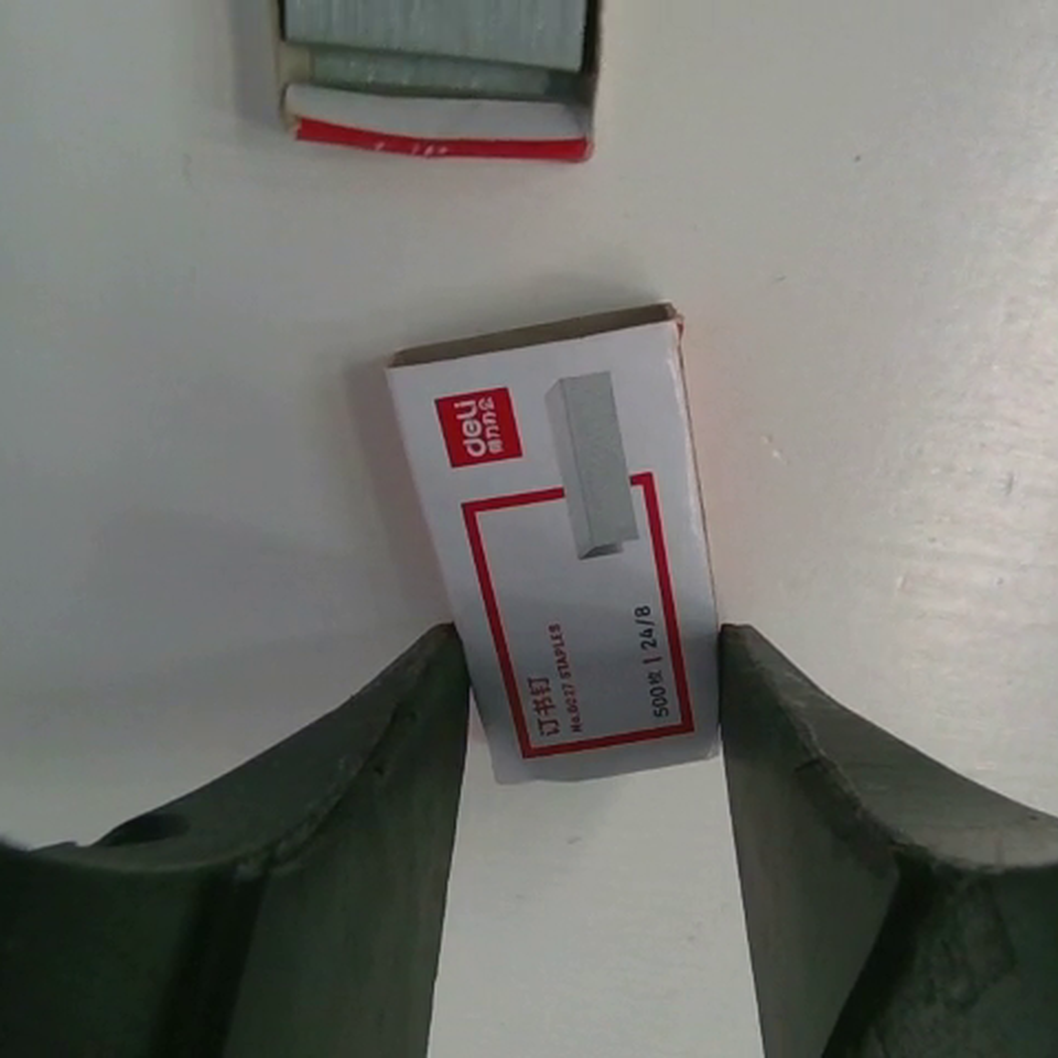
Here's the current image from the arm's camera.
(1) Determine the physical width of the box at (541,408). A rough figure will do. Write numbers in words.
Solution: four centimetres
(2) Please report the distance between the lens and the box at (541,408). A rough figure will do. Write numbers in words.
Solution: twelve centimetres
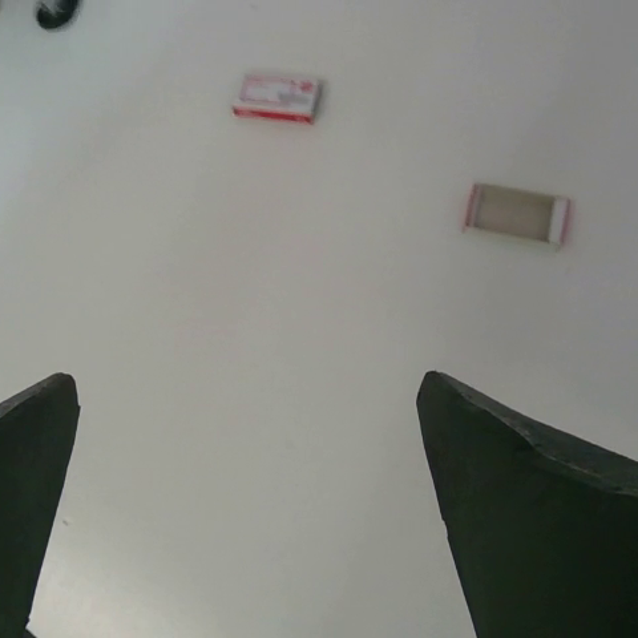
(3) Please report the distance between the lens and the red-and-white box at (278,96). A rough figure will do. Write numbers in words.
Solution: forty-eight centimetres
